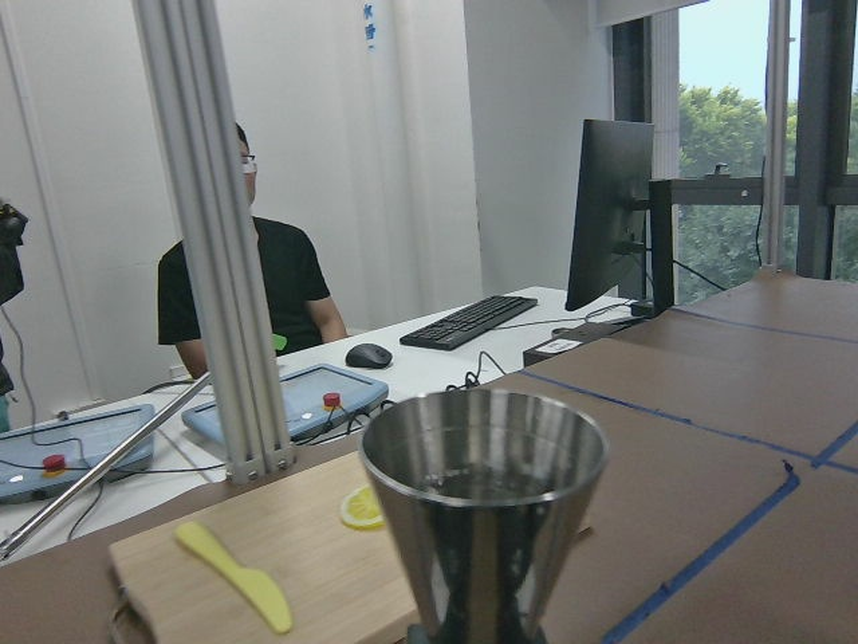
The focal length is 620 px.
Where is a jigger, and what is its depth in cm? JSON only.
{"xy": [484, 475], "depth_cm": 14.7}
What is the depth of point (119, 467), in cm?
88.3
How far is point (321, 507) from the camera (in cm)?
53.5
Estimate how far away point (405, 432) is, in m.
0.142
